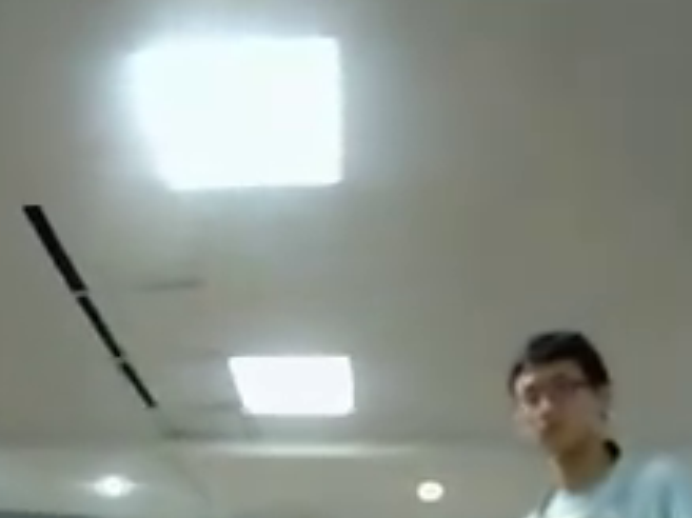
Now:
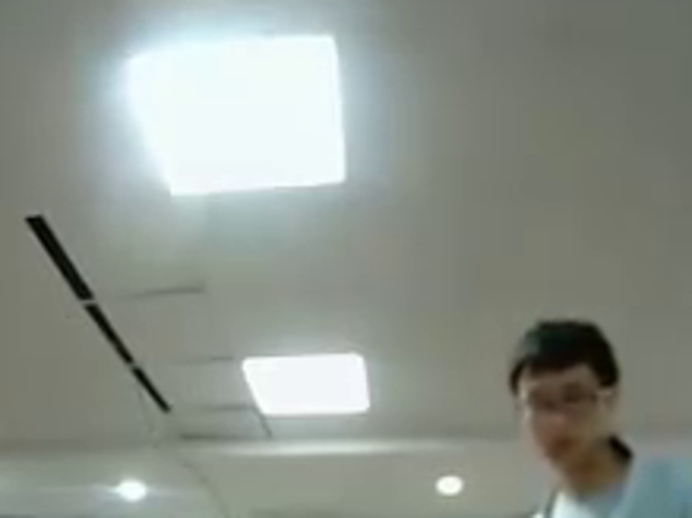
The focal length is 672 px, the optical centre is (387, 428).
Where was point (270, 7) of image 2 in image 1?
[275, 8]
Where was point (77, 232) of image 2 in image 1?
[73, 223]
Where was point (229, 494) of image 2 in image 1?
[211, 493]
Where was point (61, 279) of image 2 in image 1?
[55, 270]
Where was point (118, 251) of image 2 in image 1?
[112, 243]
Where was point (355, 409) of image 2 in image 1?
[341, 411]
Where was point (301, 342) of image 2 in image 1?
[291, 342]
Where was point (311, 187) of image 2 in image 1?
[308, 187]
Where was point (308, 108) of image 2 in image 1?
[307, 109]
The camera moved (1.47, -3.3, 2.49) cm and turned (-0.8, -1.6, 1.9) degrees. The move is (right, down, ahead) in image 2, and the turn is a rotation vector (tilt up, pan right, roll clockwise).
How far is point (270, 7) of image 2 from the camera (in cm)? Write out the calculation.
Same point in image 1: (275, 8)
Lens distortion: too large to triangulate
Depth ~ 148.8 cm
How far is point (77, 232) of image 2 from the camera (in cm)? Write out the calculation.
Same point in image 1: (73, 223)
Lens distortion: too large to triangulate
Depth ~ 224.3 cm
